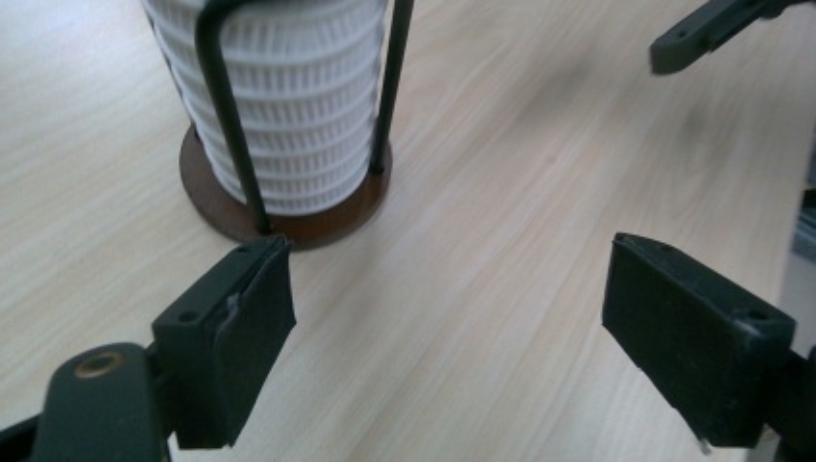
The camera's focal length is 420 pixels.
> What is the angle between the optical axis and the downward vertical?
30 degrees
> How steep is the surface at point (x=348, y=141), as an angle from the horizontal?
88 degrees
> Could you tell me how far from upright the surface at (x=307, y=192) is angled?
1 degree
